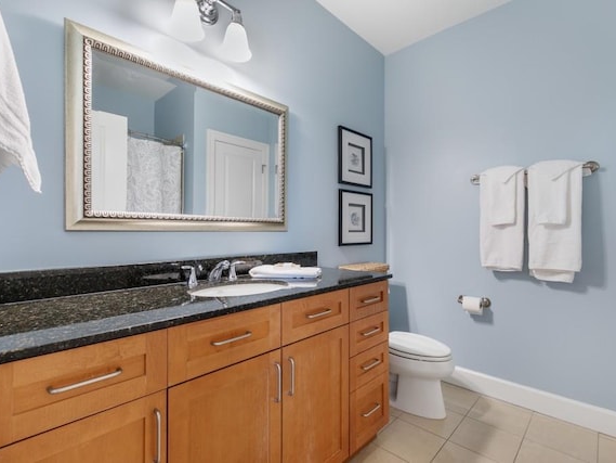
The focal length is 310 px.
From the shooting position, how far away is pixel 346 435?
141cm

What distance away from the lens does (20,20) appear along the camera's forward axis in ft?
3.44

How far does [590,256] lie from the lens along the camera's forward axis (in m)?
1.77

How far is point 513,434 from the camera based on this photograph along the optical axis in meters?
1.71

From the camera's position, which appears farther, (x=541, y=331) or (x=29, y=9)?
(x=541, y=331)

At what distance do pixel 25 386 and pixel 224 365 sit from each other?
0.46 meters

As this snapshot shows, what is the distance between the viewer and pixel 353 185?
92.6 inches

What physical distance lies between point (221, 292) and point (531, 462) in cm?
169

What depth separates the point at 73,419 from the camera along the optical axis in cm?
70

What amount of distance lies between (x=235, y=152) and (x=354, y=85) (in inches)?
48.6

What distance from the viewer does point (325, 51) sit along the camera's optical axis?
2.15 meters

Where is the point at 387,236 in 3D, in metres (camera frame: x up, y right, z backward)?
(-0.05, 0.68, -2.67)

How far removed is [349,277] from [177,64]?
1.26 meters

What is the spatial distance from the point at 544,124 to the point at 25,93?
256 cm

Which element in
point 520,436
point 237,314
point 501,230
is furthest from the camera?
point 501,230

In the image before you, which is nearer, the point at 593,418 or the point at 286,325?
the point at 286,325

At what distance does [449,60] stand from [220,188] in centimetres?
198

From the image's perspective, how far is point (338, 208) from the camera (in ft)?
7.34

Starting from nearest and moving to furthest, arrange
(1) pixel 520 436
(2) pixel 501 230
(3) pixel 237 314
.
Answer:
1. (3) pixel 237 314
2. (1) pixel 520 436
3. (2) pixel 501 230

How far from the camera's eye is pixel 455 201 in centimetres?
229

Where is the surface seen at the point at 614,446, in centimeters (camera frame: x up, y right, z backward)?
(-112, 160, -161)

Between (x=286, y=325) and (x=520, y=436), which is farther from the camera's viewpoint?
(x=520, y=436)

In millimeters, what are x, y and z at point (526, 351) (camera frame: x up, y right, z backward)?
(-770, 1402, -1983)
